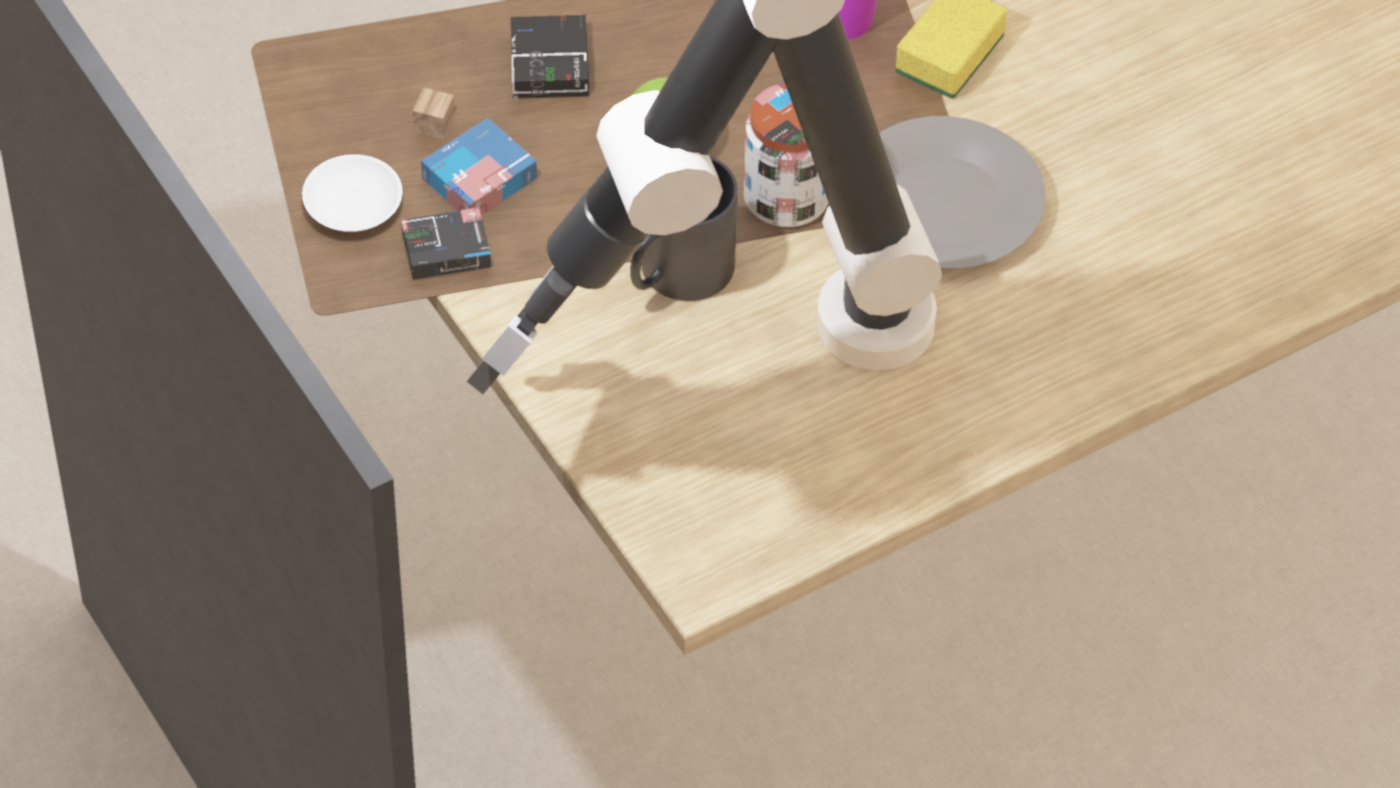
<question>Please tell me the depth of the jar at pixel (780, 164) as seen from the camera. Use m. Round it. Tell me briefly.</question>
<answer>The jar at pixel (780, 164) lies at roughly 3.8m from the camera.</answer>
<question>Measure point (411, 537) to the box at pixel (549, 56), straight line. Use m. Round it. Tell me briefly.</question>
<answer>Point (411, 537) and the box at pixel (549, 56) sit about 0.7m from each other.</answer>
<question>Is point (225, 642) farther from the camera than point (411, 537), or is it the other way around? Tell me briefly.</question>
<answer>Of the two, point (225, 642) and point (411, 537), the farther is point (411, 537).</answer>
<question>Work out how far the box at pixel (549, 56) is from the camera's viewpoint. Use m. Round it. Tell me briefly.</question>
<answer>Along the camera's viewing axis, the box at pixel (549, 56) is 4.0m out.</answer>
